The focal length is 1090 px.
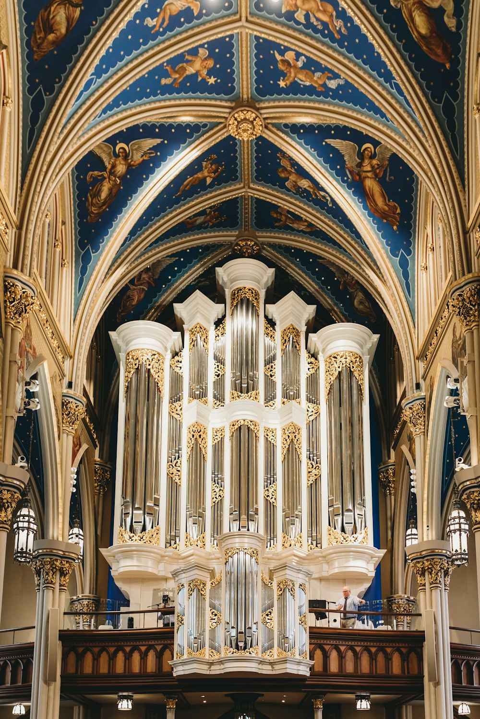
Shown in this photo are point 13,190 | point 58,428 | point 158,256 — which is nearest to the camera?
point 13,190

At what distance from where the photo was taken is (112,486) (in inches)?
1054

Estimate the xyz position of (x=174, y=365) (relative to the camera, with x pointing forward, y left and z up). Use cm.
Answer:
(2544, 152, -13)

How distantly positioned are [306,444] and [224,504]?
7.81 feet

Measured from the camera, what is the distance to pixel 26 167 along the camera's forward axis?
18.5 metres

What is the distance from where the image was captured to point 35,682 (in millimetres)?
19500

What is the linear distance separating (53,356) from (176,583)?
4962 millimetres

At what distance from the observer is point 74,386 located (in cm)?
2211

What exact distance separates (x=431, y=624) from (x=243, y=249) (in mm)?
10610

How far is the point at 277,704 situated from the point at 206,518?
4140 mm

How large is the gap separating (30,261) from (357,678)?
9.65m

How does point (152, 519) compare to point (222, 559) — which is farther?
point (152, 519)

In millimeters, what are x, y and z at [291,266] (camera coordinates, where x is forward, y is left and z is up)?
(27281, -1292, 2337)

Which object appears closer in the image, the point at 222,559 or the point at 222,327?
the point at 222,559

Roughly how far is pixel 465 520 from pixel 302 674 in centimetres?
429

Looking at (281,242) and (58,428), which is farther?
(281,242)

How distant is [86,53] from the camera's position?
18.4 metres

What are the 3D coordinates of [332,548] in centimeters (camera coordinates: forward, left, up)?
(2248, -192, -391)

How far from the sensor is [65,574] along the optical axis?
68.4ft

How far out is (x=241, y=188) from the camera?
81.3 feet

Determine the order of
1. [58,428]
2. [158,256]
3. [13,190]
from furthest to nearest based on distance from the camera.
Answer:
[158,256] → [58,428] → [13,190]

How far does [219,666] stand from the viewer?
18.8m

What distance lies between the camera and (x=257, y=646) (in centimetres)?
1883
